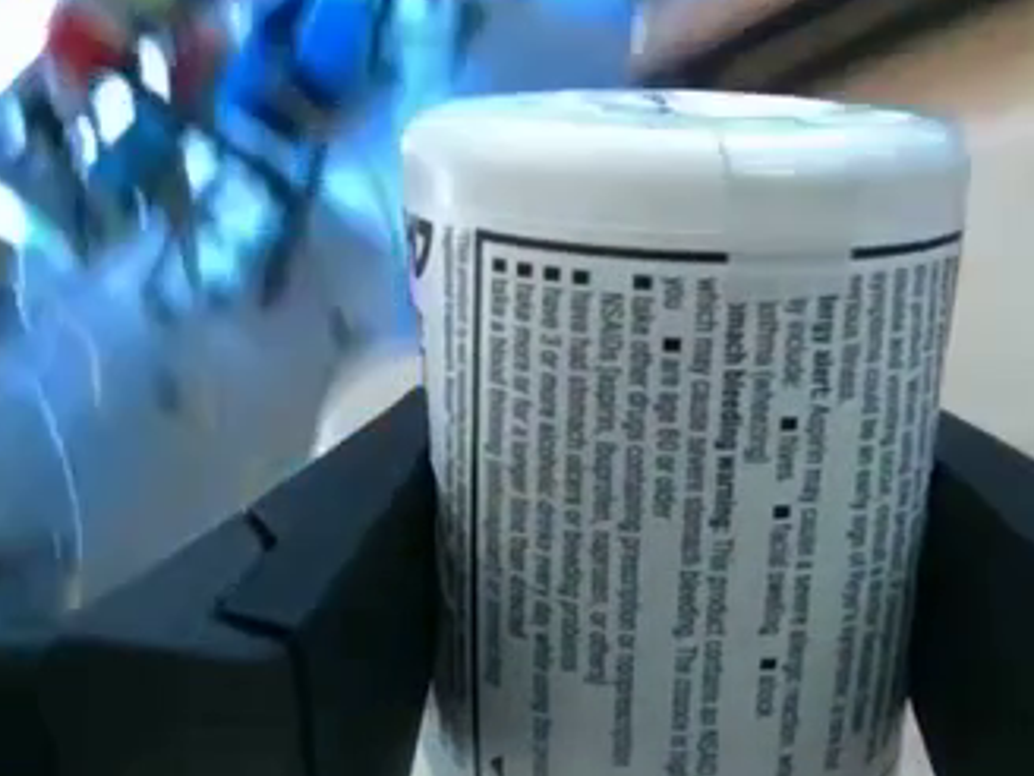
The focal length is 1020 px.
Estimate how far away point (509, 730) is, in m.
0.084
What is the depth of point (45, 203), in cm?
328.9
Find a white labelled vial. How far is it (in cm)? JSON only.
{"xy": [685, 458], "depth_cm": 7.6}
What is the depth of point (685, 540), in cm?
7.7
